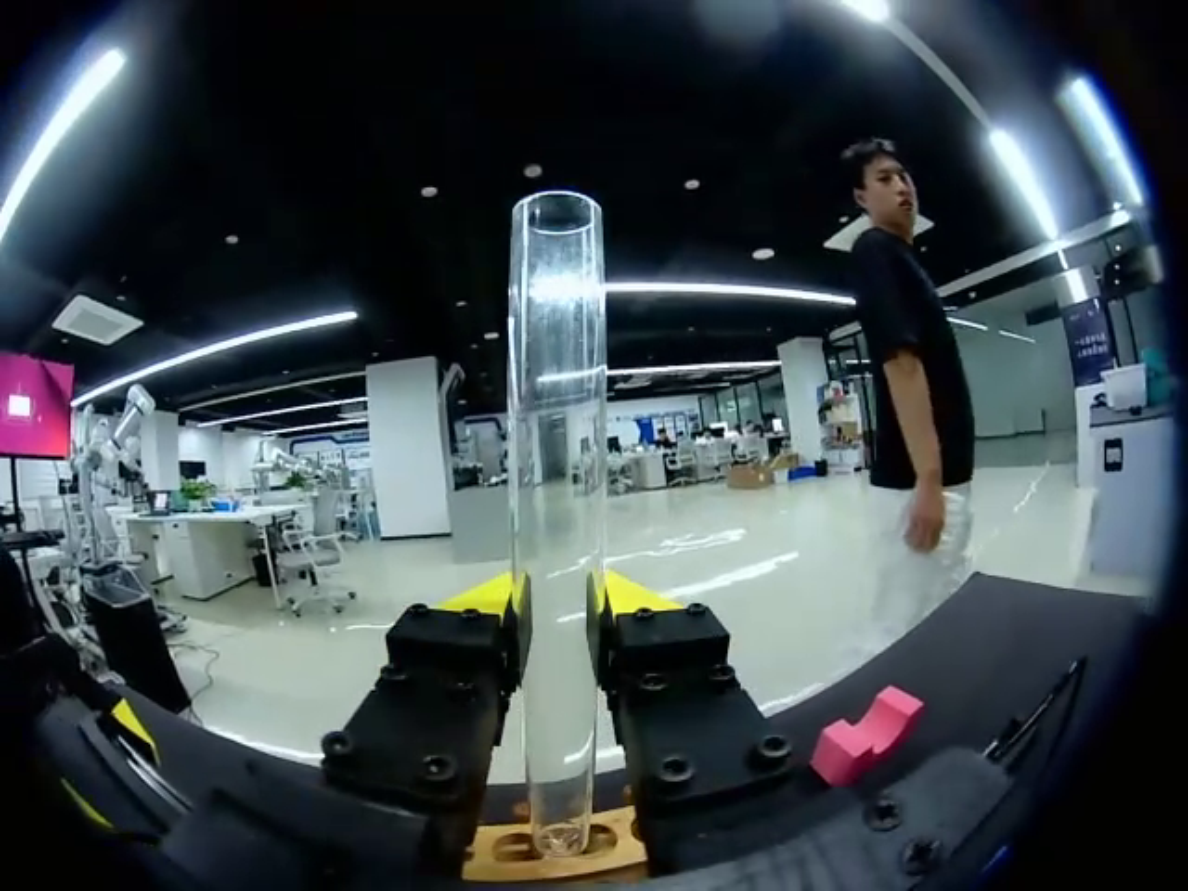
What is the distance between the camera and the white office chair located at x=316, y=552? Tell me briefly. 2412 mm or so.
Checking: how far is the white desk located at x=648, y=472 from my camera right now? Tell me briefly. Somewhere near 5466 mm.
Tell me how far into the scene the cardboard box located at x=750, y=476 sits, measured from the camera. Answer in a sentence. It's roughly 5398 mm from the lens.
